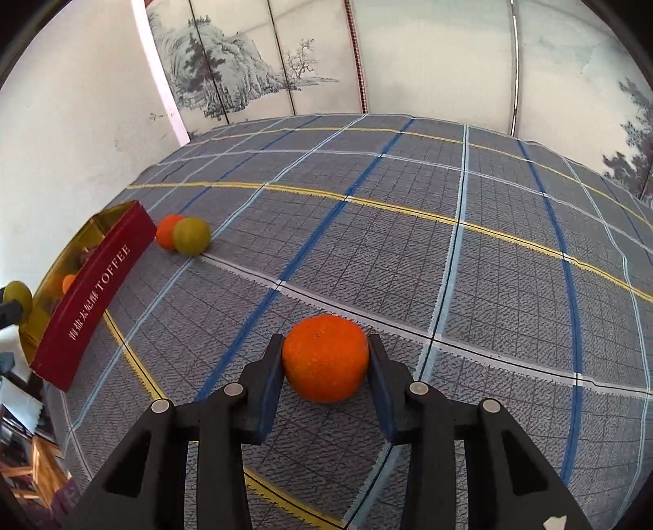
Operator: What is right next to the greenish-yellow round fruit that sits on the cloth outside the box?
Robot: A smaller orange fruit is right next to it.
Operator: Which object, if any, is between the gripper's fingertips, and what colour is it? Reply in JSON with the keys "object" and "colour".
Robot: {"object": "round fruit", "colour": "orange"}
Operator: How much farther than the plaid cloth located at 449,265 is pixel 365,120 from the camera, in inches? No need to be exact.
Robot: 10
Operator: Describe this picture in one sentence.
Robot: A black two-fingered gripper reaches toward an orange fruit on a plaid cloth, with more fruit and a dark red box off to the left and a landscape painting in the background.
Operator: How much greater is the camera distance to the painted screen located at 245,82 than to the orange located at 325,358, in inches? No need to be exact.
Robot: 35
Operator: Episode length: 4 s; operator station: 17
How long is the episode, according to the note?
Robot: The episode is 4 s long.
Operator: Tell me if the grey tablecloth located at 408,228 is nearer to the camera than 20 inches.
Robot: yes
